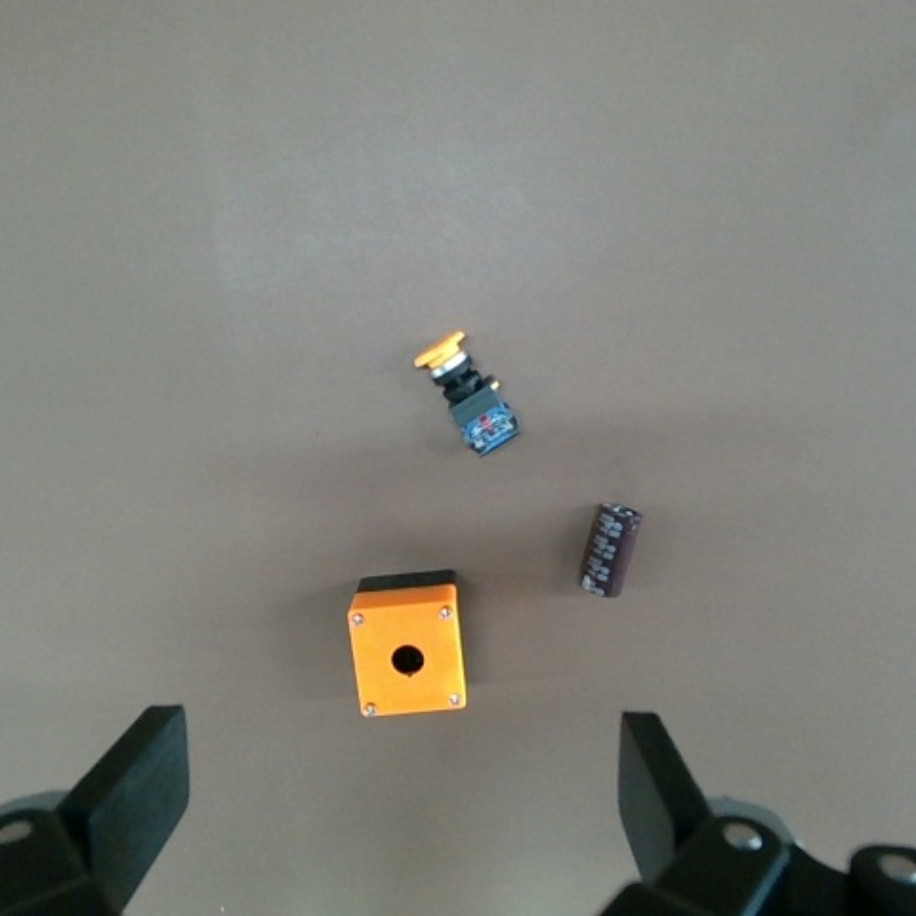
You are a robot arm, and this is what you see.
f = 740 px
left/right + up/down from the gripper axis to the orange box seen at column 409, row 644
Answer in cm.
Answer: Aligning the claw with the orange box seen at column 409, row 644 in the tool frame takes 2 centimeters left and 10 centimeters down.
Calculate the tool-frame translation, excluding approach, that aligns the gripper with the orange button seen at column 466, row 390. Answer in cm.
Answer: The alignment correction needed for the orange button seen at column 466, row 390 in the end effector's frame is 2 centimeters right and 7 centimeters up.
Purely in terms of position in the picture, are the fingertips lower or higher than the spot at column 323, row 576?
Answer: In the picture, the fingertips appear lower than the spot at column 323, row 576.
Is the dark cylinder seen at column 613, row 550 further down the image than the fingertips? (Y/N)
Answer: N.
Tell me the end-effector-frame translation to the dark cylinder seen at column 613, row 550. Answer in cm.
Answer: Move 12 centimeters right, 4 centimeters down and 34 centimeters forward.
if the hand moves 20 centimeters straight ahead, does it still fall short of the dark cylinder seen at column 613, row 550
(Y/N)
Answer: Y
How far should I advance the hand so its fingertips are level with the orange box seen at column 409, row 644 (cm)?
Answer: 31 centimeters.
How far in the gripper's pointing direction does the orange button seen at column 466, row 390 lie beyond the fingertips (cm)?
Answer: 33 centimeters along the approach axis.
